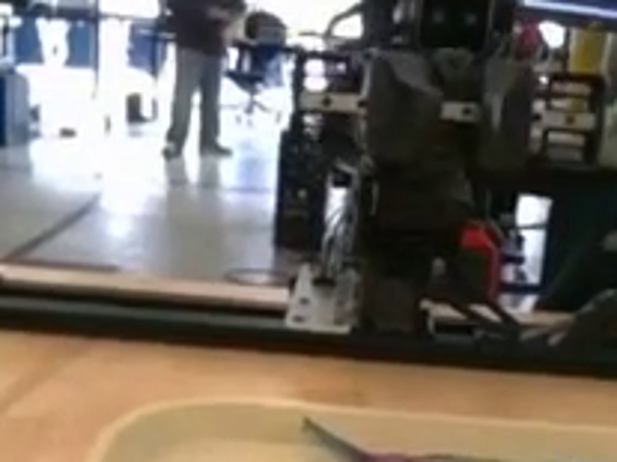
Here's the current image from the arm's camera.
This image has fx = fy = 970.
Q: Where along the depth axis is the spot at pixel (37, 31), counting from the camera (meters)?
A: 5.923 m.
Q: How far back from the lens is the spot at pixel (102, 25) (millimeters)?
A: 5848 mm.
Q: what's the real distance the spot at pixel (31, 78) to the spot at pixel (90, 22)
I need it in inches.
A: 21.0 in.
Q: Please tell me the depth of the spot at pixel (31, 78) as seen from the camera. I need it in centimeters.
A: 600.5 cm.
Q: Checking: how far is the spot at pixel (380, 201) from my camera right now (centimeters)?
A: 73.2 cm.
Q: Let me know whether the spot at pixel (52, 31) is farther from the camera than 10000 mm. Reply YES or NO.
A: NO.
